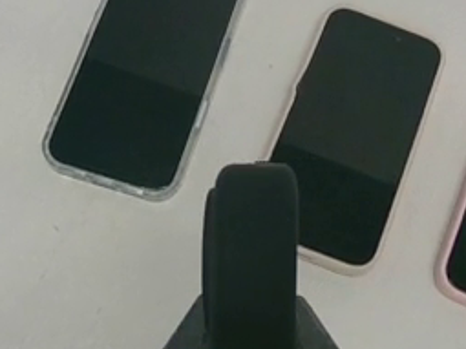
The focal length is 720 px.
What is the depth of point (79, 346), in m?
0.351
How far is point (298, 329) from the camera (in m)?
0.118
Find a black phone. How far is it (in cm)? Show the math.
Location: (370, 77)
Edge pixels: (286, 120), (407, 161)
Span in pixels = sqrt((407 - 286)^2 + (161 - 120)^2) = 128 px
Physical span ≈ 6.9 cm
Distance from the camera = focal length * physical span / span in pixels = 720 * 6.9 / 128 = 38.8 cm
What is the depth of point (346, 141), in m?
0.386
